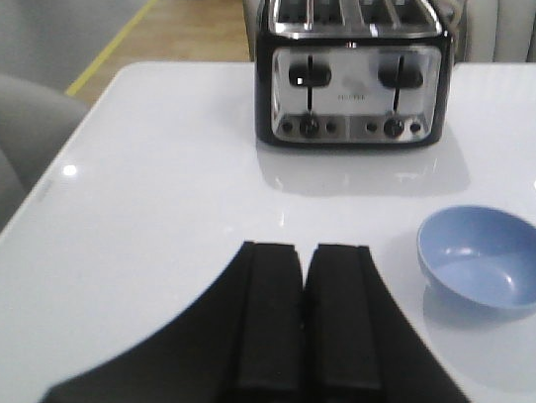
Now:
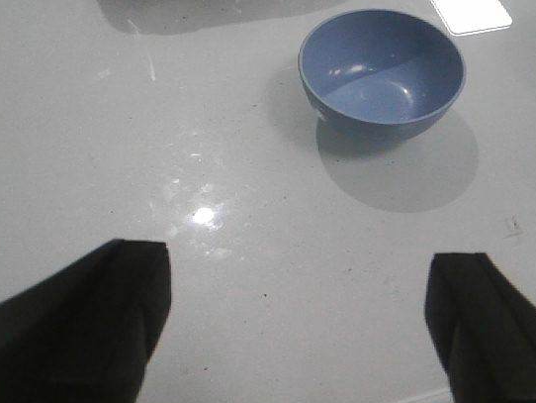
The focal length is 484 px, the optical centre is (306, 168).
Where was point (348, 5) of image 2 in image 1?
[460, 196]
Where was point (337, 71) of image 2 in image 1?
[448, 251]
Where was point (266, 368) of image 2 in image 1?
out of view
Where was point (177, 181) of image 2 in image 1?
hidden
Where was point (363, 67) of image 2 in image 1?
[471, 251]
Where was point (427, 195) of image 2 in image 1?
[524, 381]
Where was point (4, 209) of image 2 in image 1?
[165, 313]
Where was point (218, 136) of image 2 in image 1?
hidden
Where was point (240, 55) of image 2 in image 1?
[364, 223]
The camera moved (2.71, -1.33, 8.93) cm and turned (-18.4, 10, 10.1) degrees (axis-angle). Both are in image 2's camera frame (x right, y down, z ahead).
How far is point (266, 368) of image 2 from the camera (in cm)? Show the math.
In image 1: out of view, so can't triangulate
Depth by eye ≈ 30.8 cm
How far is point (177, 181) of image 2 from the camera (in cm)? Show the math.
In image 1: hidden, so can't triangulate
Depth by eye ≈ 38.9 cm
